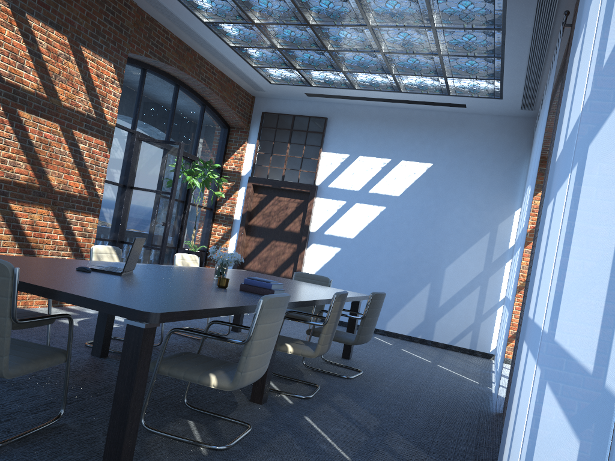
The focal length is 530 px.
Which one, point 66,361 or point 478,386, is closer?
point 66,361

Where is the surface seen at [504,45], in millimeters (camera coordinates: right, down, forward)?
(2322, -2431, 6282)

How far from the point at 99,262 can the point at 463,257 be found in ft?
20.3

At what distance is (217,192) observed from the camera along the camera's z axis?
31.0ft

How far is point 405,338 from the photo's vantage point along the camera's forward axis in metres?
9.14

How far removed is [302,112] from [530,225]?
14.8 feet

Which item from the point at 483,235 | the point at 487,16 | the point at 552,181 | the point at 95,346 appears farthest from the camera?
the point at 483,235

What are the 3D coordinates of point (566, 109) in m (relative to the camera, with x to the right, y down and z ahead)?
(1.38, -0.76, 2.84)

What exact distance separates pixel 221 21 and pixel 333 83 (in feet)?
7.64

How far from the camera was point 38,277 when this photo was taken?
288cm

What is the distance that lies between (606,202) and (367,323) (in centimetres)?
436

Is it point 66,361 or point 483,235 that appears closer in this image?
point 66,361

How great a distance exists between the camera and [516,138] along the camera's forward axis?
8746 millimetres

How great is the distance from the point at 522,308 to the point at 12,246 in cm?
530

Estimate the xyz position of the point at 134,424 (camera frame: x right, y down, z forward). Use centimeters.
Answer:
(-83, 82, 254)

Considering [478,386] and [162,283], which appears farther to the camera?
[478,386]

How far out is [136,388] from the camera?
2.51 m

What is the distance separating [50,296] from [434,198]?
24.5 feet

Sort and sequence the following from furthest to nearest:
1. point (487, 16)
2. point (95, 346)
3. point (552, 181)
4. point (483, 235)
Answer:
point (483, 235)
point (487, 16)
point (95, 346)
point (552, 181)

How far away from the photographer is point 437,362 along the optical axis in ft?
24.5

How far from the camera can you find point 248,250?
10296 millimetres

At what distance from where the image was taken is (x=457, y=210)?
8982 millimetres

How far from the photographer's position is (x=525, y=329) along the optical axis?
2.95 metres
